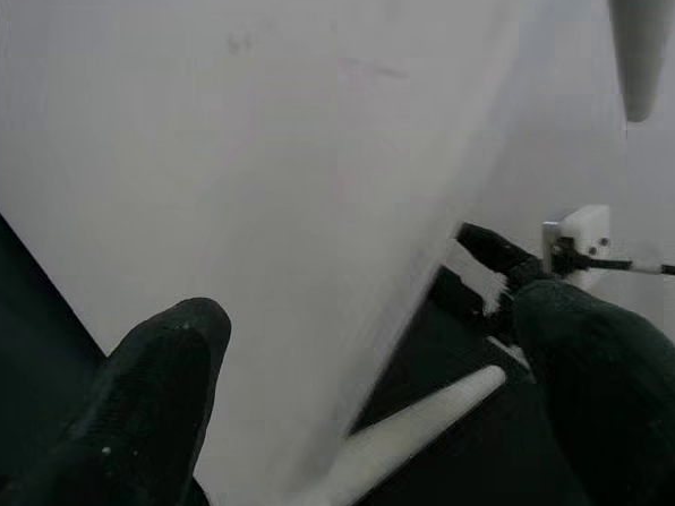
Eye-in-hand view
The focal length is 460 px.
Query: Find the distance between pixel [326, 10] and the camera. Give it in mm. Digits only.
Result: 199
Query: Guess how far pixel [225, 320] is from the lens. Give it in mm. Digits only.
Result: 98
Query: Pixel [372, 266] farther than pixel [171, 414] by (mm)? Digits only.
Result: 116
